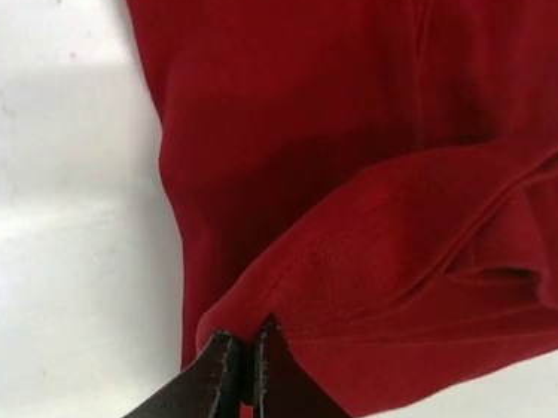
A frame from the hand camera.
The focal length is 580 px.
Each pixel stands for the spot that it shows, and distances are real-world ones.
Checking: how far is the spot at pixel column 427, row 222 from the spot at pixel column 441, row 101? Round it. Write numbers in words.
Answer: Ten centimetres.
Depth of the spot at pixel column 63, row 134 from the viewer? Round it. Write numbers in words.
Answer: Twenty-one centimetres.
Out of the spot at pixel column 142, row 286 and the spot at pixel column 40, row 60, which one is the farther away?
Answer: The spot at pixel column 142, row 286.
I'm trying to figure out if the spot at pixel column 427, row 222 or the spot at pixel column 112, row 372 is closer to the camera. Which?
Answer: The spot at pixel column 427, row 222.
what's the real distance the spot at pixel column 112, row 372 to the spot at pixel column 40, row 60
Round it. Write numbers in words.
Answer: Thirteen centimetres.
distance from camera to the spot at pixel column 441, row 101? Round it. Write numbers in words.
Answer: Twenty-five centimetres.
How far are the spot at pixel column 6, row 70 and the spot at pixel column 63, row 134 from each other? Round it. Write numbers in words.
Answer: Three centimetres.
